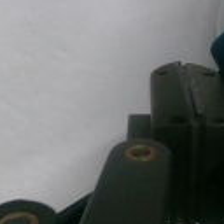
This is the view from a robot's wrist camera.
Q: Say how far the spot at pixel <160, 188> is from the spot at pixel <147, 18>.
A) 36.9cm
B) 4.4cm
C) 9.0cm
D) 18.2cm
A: C
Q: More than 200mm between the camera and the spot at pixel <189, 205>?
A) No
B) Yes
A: A
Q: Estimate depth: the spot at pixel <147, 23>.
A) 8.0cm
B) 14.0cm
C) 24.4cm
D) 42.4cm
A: B
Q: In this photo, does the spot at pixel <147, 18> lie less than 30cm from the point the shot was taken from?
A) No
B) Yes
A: B
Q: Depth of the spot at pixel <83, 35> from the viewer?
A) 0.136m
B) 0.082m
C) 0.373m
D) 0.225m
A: A
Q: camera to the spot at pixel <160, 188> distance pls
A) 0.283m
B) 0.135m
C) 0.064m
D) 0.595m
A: C
